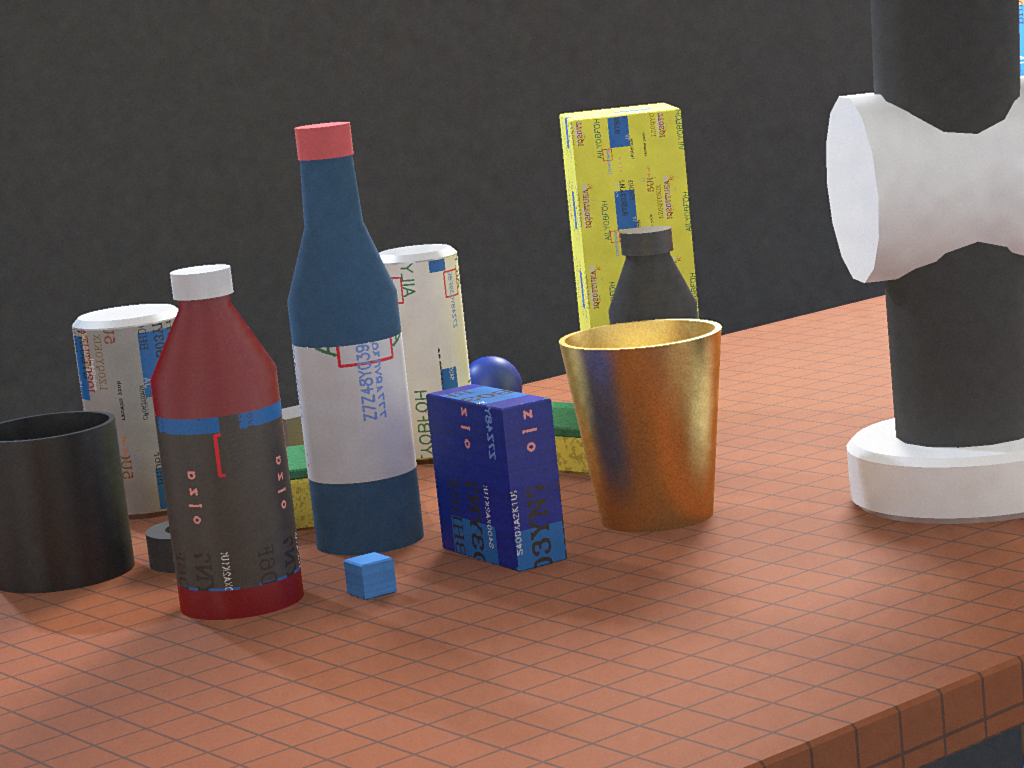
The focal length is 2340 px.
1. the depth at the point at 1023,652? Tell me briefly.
The point at 1023,652 appears at a camera distance of 3.2 feet.
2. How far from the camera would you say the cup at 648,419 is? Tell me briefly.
The range from the camera to the cup at 648,419 is 4.0 feet.
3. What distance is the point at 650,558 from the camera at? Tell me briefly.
In camera coordinates, the point at 650,558 has a depth of 3.9 feet.
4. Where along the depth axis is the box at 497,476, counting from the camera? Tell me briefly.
Relative to the camera, the box at 497,476 sits at a depth of 3.9 feet.
